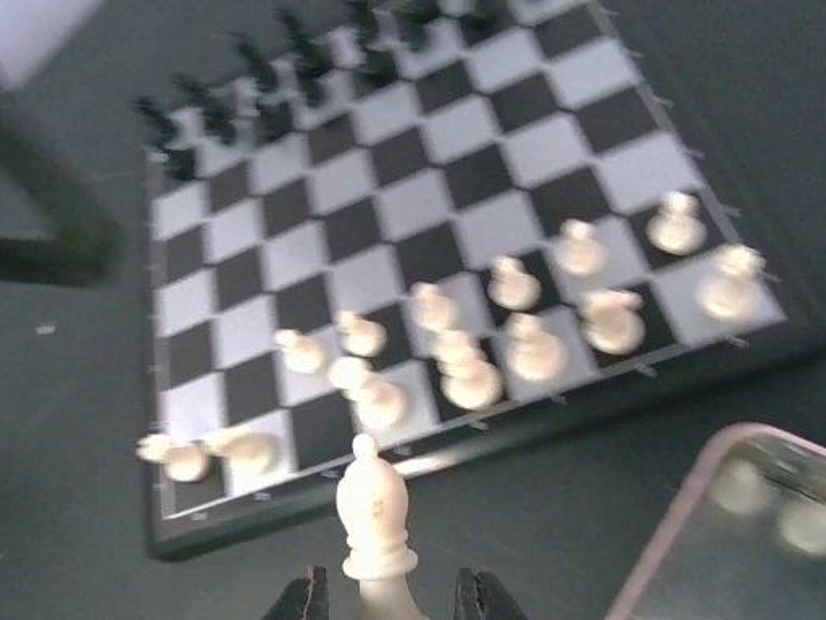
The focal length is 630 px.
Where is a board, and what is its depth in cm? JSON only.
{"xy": [525, 125], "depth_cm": 28.9}
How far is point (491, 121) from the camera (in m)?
0.297
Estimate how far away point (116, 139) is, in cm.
43.2
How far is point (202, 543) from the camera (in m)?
0.274
